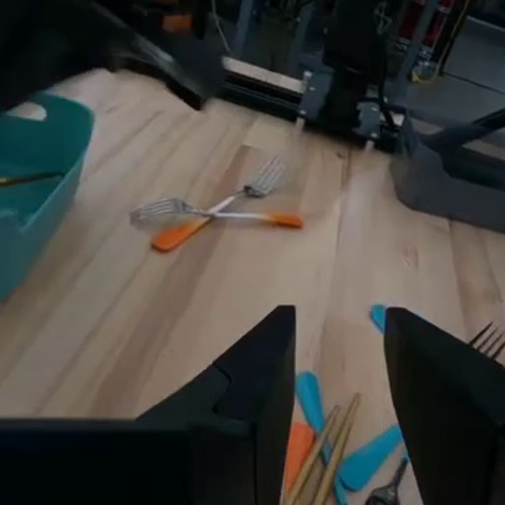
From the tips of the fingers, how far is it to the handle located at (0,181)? Around 39.8 centimetres, I'd say.
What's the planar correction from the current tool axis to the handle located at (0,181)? Move the gripper 26.6 centimetres to the left and 2.6 centimetres down.
